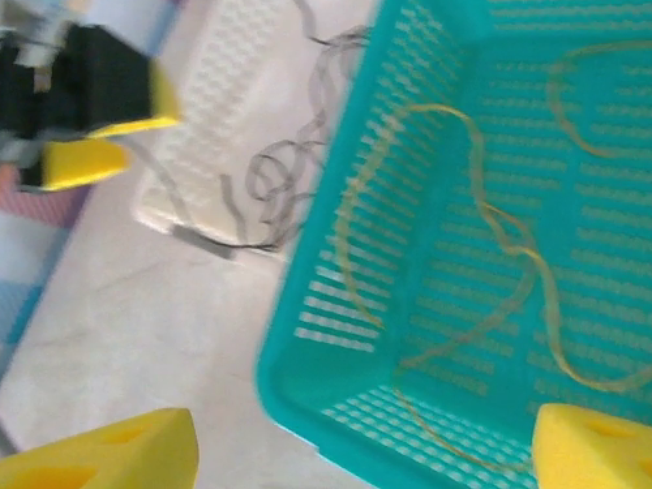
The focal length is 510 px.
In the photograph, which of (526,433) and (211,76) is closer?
(526,433)

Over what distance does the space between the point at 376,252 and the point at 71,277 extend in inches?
17.80

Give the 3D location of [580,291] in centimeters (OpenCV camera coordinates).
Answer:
(16.7, 3.1, 32.5)

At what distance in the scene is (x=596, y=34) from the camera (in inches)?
13.94

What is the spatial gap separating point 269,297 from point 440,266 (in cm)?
16.7

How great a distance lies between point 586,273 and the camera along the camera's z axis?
0.33m

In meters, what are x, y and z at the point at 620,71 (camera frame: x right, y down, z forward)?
(0.206, -0.122, 0.345)

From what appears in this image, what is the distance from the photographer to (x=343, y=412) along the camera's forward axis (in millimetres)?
315

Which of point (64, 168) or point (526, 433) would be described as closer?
point (526, 433)

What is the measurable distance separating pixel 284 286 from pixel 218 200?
232 mm

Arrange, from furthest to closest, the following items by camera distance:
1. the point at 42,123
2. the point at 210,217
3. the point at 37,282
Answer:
the point at 37,282, the point at 210,217, the point at 42,123

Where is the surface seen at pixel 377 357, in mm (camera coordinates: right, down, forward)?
(39, 85, 382)

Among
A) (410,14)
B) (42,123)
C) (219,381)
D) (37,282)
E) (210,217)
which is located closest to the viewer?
(42,123)

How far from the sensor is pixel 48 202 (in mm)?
697

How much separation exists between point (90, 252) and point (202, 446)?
0.30 metres

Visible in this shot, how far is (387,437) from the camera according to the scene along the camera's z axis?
294mm

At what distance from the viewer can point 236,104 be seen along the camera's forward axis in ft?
1.74

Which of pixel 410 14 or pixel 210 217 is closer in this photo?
pixel 410 14

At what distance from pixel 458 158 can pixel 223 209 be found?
0.25 m

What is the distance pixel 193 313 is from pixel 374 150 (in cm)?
27.0

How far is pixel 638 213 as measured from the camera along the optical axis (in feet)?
1.04

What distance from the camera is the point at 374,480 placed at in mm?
268

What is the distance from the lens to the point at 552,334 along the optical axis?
1.067 feet
